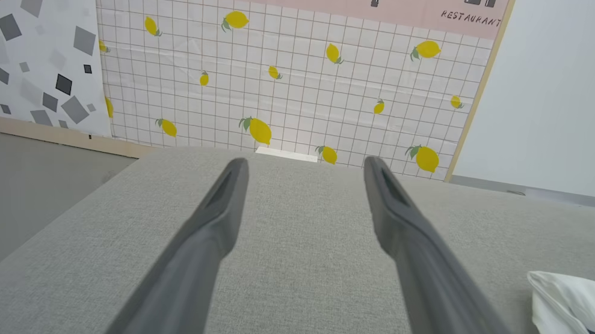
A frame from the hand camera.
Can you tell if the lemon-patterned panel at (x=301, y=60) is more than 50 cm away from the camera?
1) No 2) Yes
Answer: 2
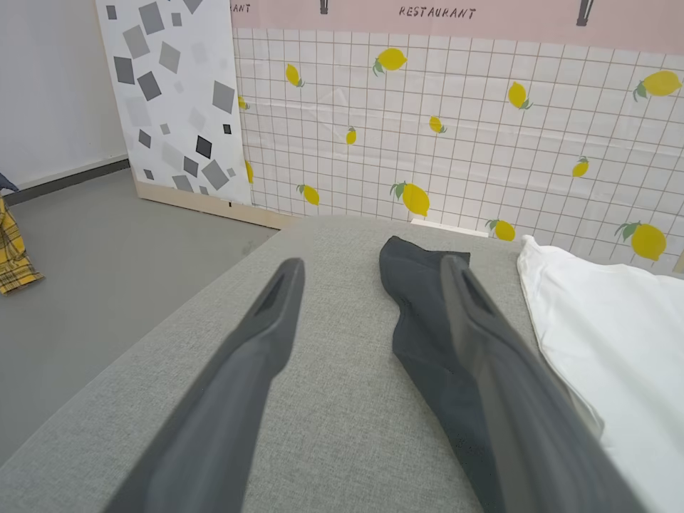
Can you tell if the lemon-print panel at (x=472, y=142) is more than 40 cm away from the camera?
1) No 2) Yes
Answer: 2
